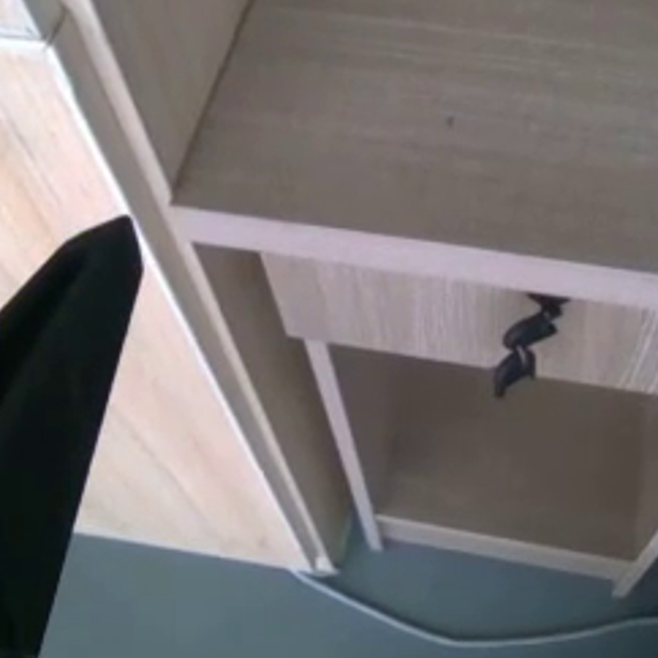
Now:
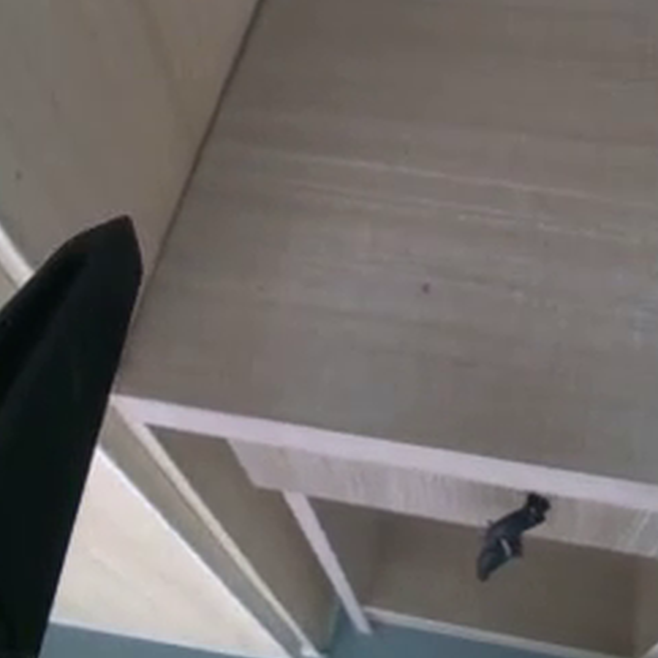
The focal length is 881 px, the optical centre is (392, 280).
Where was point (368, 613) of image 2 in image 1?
[381, 523]
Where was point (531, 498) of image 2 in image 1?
[545, 303]
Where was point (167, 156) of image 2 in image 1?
[218, 6]
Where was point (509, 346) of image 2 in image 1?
[526, 167]
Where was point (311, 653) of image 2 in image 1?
[325, 567]
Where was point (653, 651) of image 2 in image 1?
[652, 544]
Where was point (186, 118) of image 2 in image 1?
out of view
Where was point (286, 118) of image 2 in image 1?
out of view
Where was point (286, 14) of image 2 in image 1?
out of view
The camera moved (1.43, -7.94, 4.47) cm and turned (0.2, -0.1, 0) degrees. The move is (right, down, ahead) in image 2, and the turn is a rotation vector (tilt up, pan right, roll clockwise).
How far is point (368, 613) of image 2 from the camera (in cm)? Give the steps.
Same point in image 1: (381, 523)
Lens distortion: small
With the camera's turn undone = (381, 523) rotated by (-0.2, 0.1, 0) degrees = (383, 526)
Shift in y = 526 - 613 = -87 px
Pixels from centre = 526 - 280 = 246 px
Depth = (focal length × move down - pixels from centre × move ahead) / shift = (881 × (-7.94) - 246 × 4.47) / (-87) = (-6995.14 - 1099.62) / (-87) = -8094.76 / (-87) = 93.0 cm
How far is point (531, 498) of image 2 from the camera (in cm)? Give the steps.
Same point in image 1: (545, 303)
Lens distortion: small
With the camera's turn undone = (545, 303) rotated by (-0.2, 0.1, 0) degrees = (547, 306)
Shift in y = 306 - 498 = -192 px
Pixels from centre = 306 - 280 = 26 px
Depth = (focal length × move down - pixels from centre × move ahead) / shift = (881 × (-7.94) - 26 × 4.47) / (-192) = (-6995.14 - 116.22) / (-192) = -7111.36 / (-192) = 37.0 cm
